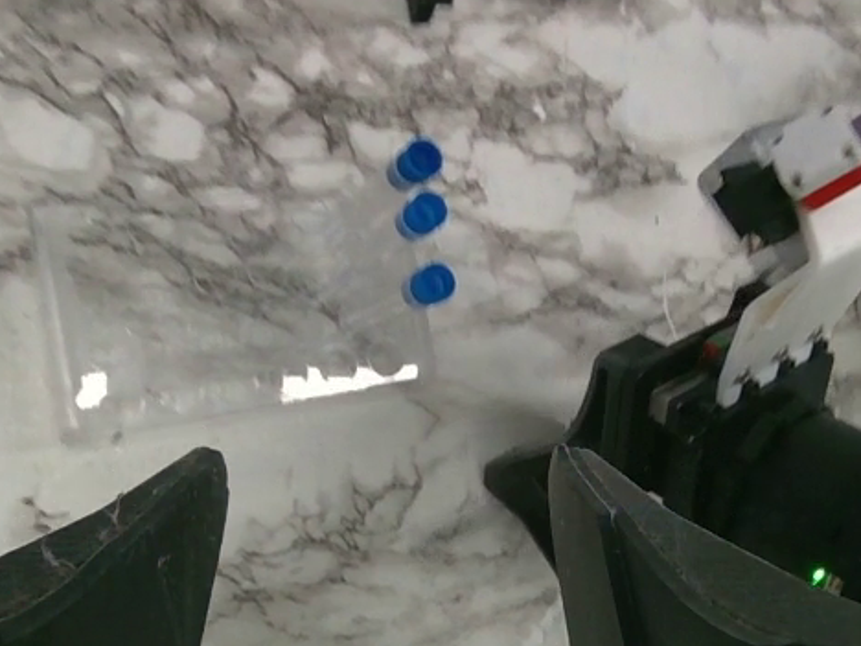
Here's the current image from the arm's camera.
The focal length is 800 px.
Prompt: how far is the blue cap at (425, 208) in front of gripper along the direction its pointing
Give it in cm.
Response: 11.9 cm

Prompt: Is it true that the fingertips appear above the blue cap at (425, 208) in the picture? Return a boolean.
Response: False

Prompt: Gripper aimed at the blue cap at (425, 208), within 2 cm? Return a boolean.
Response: False

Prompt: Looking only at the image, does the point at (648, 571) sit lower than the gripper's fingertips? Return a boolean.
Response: True

